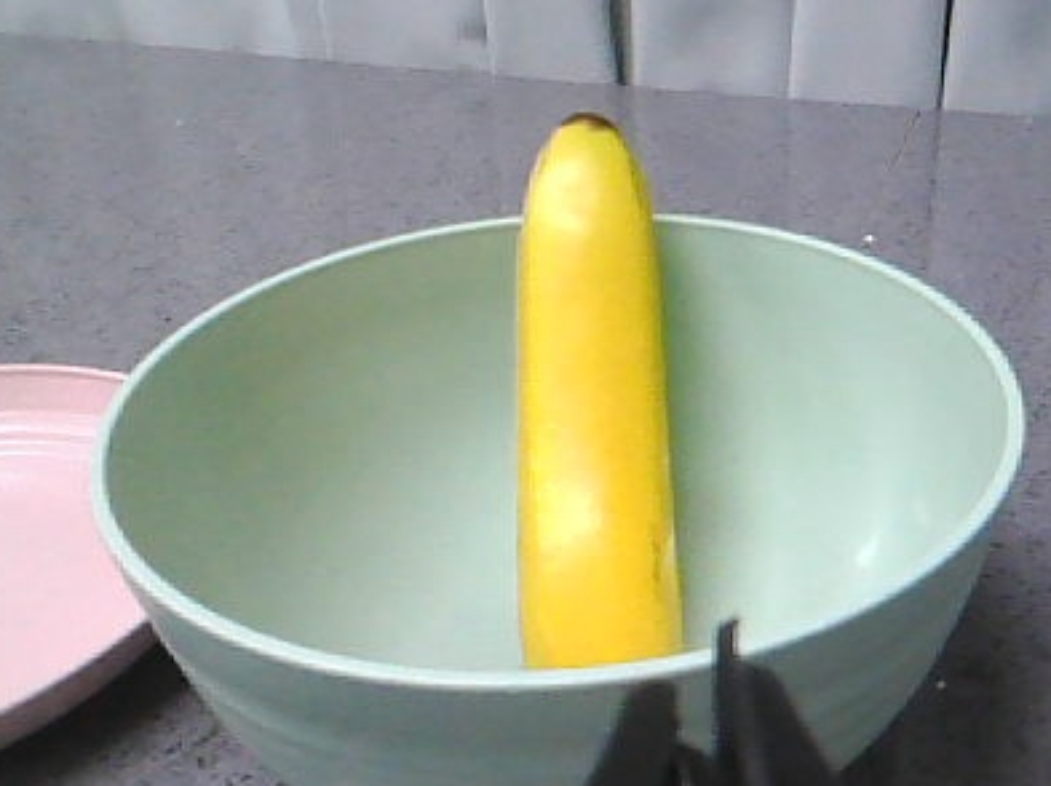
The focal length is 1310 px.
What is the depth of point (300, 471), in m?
0.34
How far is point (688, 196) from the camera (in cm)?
66.0
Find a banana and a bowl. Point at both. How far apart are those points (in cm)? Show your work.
Banana: pixel (597, 410), depth ≈ 33.0 cm
Bowl: pixel (319, 437), depth ≈ 35.2 cm
Gap across the image ≈ 7.6 cm
Depth gap = 35.2 - 33.0 = 2.2 cm
Distance = √(gap across the image² + depth gap²) = √(7.6² + 2.2²) = 7.9 cm
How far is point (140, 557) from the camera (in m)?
0.24
